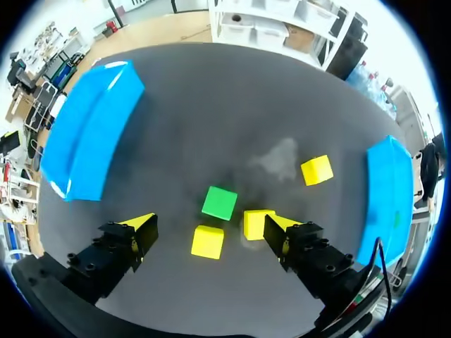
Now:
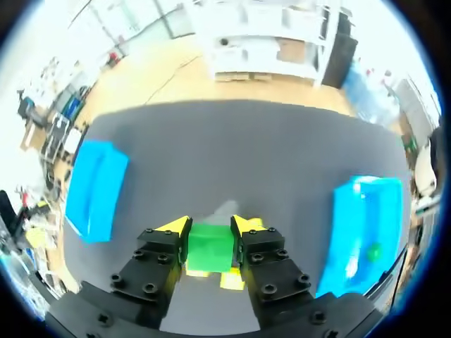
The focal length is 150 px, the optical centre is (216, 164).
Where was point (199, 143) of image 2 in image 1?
[242, 78]
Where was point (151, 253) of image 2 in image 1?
on the gripper
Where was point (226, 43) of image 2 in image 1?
[238, 19]
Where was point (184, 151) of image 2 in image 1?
[224, 83]
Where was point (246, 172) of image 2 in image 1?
[297, 113]
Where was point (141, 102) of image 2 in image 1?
hidden
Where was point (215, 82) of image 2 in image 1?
hidden
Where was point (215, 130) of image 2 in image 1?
[259, 70]
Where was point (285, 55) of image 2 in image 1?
[292, 43]
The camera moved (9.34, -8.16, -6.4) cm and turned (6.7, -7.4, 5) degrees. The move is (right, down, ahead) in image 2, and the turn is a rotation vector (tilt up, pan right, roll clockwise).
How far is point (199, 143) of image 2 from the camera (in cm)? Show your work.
In image 1: (242, 78)
Lens distortion: too large to triangulate
Depth ≈ 29.0 cm
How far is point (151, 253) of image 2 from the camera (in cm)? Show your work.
In image 1: it moves with the camera, so can't triangulate
Depth ≈ 6.6 cm
